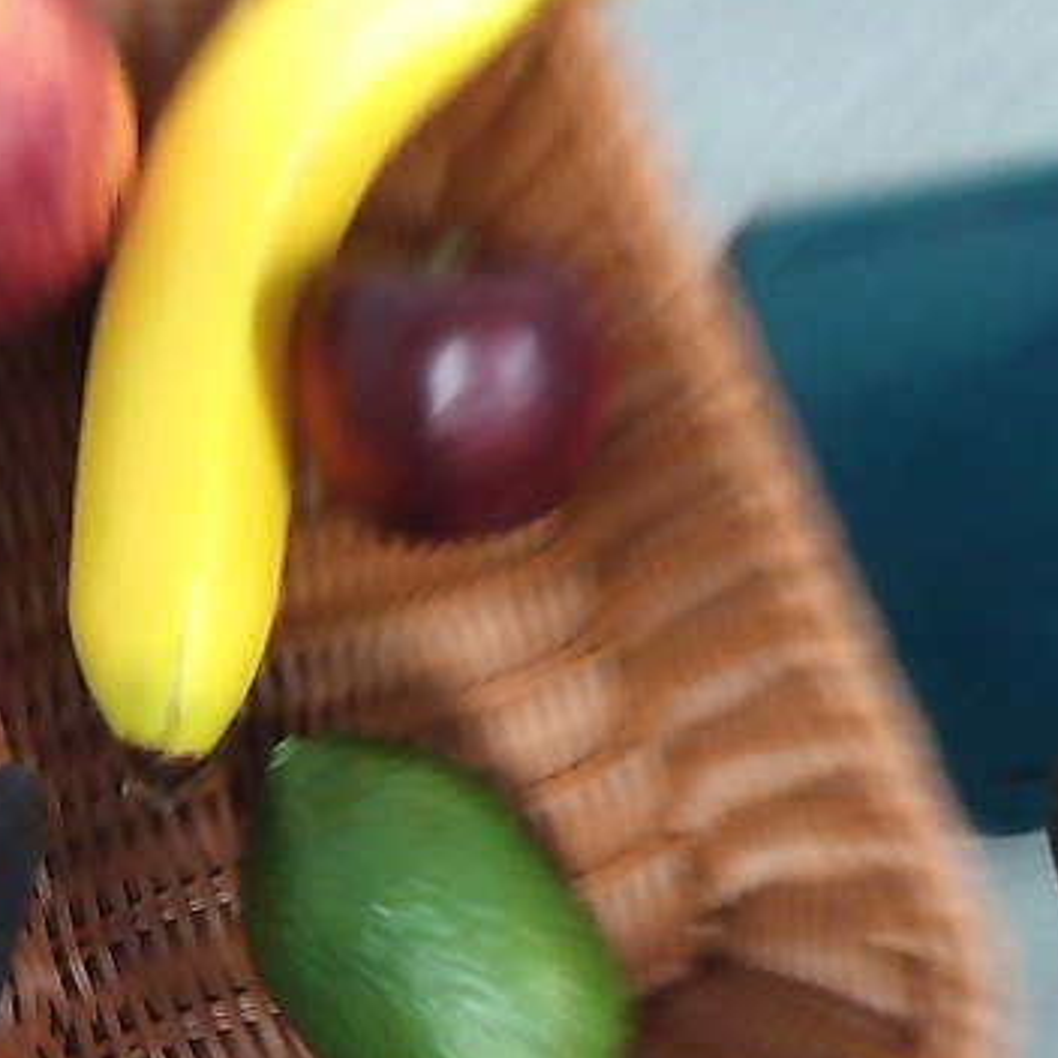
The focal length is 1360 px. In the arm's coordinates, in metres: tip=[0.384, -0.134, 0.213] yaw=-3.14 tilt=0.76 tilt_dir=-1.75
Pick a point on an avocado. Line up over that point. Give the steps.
Avocado: at (431, 951)
Spot straight below the gripper: (442, 909)
Offset right in the picture ≈ -0.002 m
Offset up in the picture ≈ -0.007 m
Picture right, in the arm's axes = (cos(yaw), sin(yaw)) = (cos(-3.14), sin(-3.14)) = (-1.000, -0.002)
Picture up, in the arm's axes = (-sin(yaw), cos(yaw)) = (0.002, -1.000)
Move = offset right * picture right + offset up * picture up = -0.002 * (-1.000, -0.002) + (-0.007) * (0.002, -1.000) = (0.002, 0.007) m
Target = tip + move = (0.384, -0.134) + (0.002, 0.007) = (0.386, -0.127) m
Distance to move = sqrt(0.002^2 + 0.007^2) = 0.007 m
Lined up to begin with (within 0.02 m)? 0.007 < 0.02, so yes
